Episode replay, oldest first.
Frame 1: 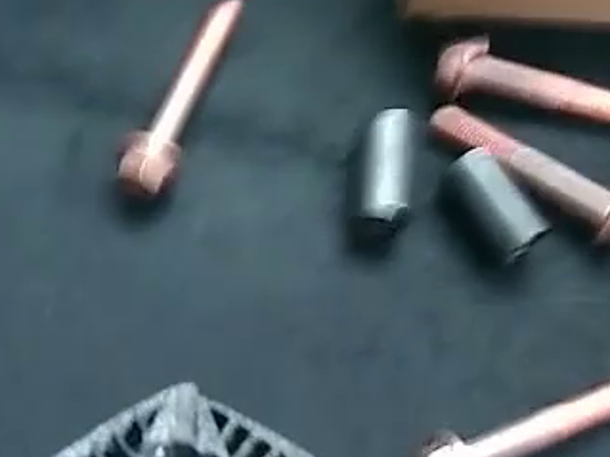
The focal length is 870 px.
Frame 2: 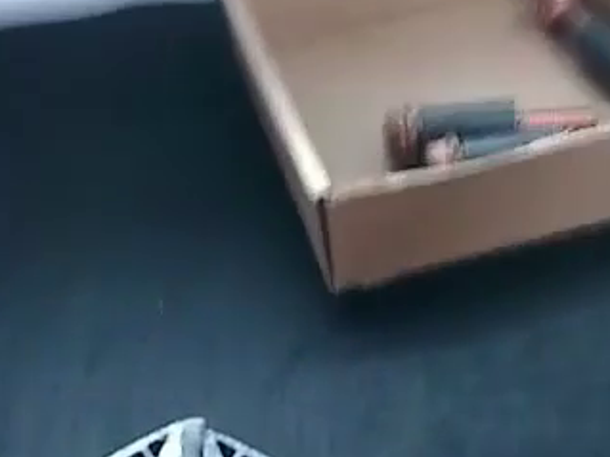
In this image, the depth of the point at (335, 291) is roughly 27.2 cm.
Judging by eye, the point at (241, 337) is 26.0 cm from the camera.
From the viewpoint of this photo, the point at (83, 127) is 34.6 cm away.
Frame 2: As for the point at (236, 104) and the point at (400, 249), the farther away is the point at (236, 104).
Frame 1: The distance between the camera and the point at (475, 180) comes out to 28.3 cm.
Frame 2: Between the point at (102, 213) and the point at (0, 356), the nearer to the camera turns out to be the point at (0, 356).
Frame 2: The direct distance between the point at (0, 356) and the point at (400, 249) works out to 12.8 cm.
